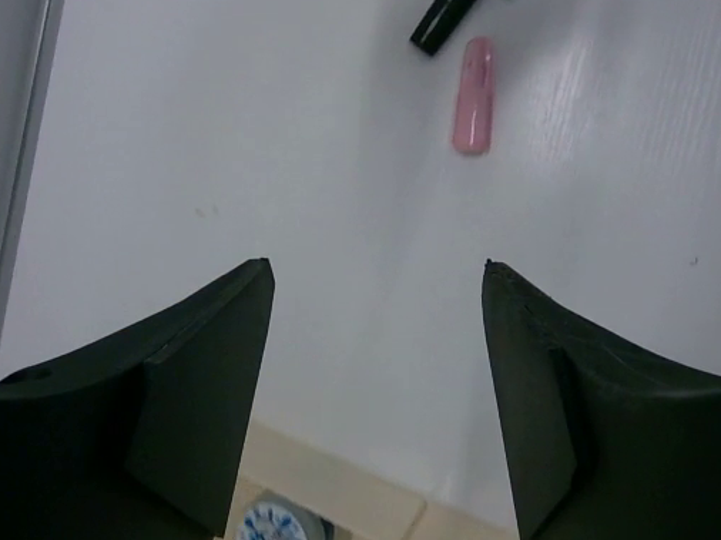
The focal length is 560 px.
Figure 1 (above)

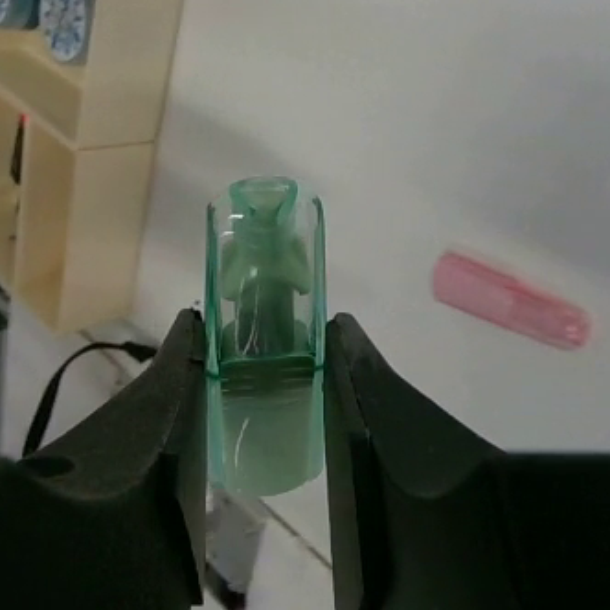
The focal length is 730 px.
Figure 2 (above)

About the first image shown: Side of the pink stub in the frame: right.
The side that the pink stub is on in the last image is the right.
